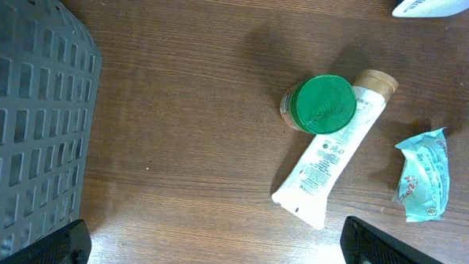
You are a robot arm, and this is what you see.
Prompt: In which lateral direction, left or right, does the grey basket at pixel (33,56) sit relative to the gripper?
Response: left

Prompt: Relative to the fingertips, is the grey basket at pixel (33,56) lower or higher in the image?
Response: Higher.

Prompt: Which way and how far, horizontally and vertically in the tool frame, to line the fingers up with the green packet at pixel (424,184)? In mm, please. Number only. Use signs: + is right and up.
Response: +263, -117

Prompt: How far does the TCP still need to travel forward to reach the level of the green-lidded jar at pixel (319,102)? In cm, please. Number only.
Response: 19.7

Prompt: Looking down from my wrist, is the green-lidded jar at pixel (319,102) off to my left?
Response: No.

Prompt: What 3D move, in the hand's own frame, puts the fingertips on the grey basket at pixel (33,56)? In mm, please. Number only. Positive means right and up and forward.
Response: -147, +45, +141

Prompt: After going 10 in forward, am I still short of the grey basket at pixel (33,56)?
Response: No.

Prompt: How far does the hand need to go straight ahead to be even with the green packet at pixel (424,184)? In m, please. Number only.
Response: 0.196

